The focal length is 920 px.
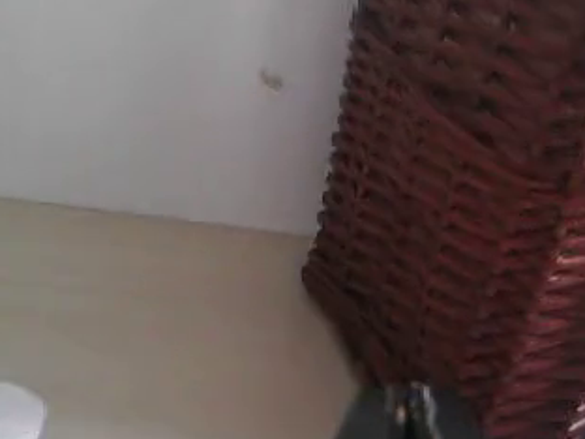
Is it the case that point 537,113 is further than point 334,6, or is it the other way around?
point 334,6

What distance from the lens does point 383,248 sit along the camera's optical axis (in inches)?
20.75

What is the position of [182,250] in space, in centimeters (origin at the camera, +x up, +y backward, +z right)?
(-2.2, -65.7, -7.6)

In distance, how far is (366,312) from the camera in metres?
0.56

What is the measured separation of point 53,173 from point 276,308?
18.0 centimetres

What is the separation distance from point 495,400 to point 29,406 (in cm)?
23.8

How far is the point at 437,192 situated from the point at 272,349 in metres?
0.17

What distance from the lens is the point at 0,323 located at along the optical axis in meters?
0.55

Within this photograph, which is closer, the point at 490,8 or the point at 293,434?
the point at 490,8

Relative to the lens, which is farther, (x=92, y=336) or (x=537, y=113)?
(x=92, y=336)

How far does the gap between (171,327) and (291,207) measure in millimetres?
155

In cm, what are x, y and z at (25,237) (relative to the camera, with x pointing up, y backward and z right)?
(-1.1, -63.0, -17.3)

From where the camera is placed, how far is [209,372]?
1.799 feet

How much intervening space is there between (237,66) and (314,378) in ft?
0.70

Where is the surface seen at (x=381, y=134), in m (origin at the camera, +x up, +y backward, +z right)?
(0.048, -0.517, 0.050)

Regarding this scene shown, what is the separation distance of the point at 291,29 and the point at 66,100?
0.506ft

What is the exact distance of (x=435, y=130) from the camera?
46.0 centimetres

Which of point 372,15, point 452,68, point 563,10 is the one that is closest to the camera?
point 563,10

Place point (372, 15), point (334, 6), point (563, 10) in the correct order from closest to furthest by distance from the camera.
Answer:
point (563, 10) < point (372, 15) < point (334, 6)

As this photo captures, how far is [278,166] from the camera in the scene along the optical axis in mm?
671

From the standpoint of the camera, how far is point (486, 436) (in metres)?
0.45

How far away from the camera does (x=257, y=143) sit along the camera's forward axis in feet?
2.16

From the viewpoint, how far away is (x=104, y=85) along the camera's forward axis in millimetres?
623
